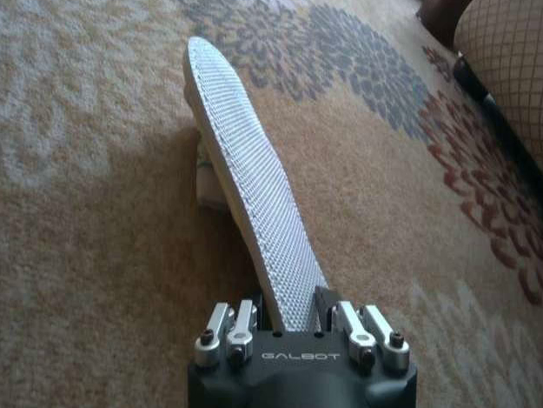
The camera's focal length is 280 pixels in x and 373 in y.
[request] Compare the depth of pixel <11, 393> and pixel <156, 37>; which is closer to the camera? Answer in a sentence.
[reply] Pretty sure it's pixel <11, 393>.
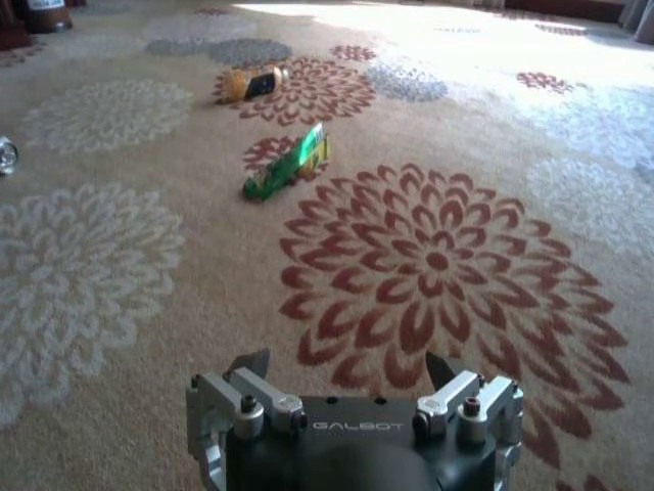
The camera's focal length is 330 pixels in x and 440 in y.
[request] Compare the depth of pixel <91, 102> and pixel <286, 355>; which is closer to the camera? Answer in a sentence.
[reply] Pretty sure it's pixel <286, 355>.
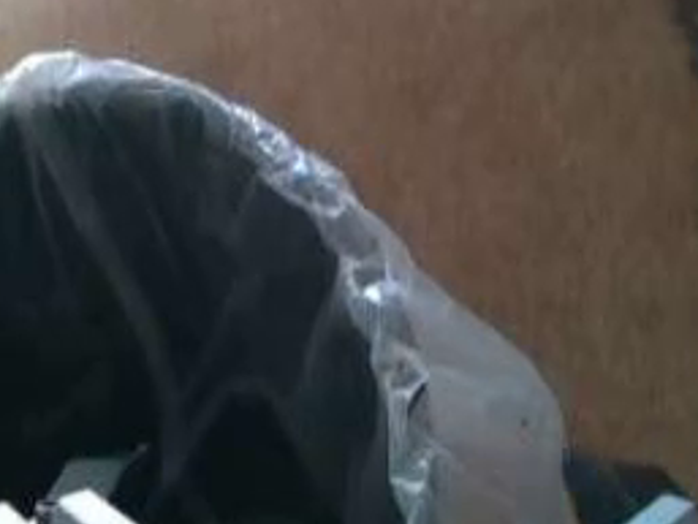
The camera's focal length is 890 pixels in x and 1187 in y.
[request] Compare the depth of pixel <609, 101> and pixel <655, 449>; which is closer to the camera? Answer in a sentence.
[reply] Pretty sure it's pixel <655, 449>.
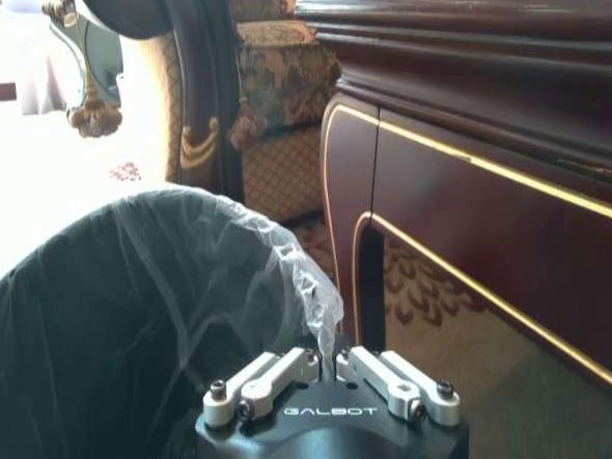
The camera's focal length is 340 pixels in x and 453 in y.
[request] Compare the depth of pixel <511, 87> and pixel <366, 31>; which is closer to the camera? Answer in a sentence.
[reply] Pretty sure it's pixel <511, 87>.
